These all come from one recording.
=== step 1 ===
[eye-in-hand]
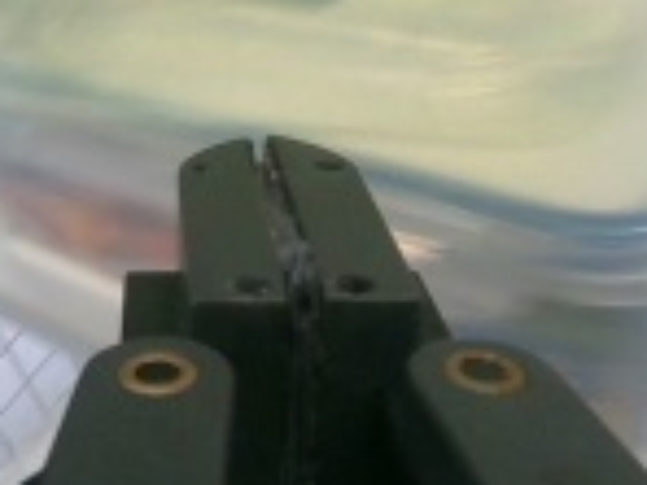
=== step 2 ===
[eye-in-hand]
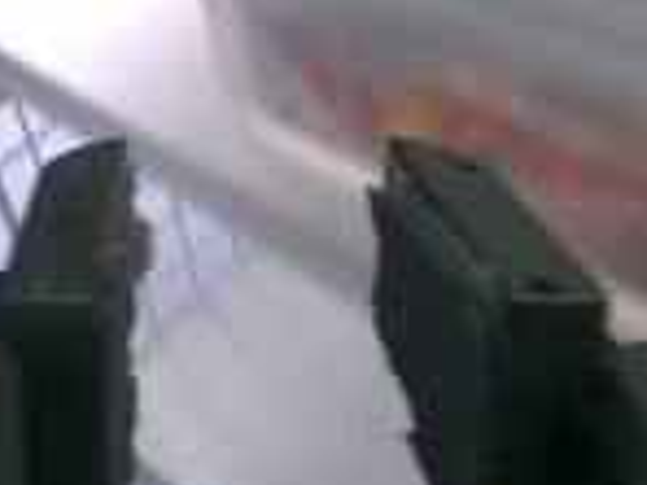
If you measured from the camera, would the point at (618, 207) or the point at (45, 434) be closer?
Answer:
point at (45, 434)
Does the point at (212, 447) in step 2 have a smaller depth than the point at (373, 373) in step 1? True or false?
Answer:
false
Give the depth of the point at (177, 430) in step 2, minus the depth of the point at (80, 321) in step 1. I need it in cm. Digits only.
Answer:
14
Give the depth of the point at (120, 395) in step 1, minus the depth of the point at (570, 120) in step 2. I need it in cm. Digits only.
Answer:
-7
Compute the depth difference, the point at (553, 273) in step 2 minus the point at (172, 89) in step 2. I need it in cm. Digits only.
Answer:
-12
